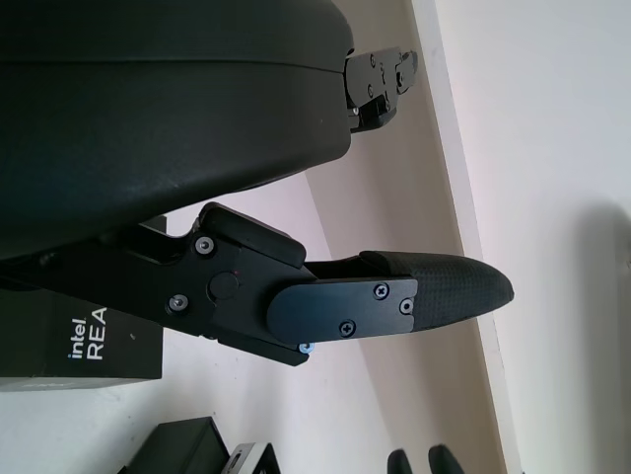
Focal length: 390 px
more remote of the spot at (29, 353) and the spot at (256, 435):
The spot at (256, 435)
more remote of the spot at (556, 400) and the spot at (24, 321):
The spot at (556, 400)
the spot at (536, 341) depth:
51 cm
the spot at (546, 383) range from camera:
53 cm
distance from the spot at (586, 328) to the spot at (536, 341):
6 cm
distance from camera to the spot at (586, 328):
50 cm
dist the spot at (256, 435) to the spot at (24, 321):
21 cm
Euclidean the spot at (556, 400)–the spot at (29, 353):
63 cm
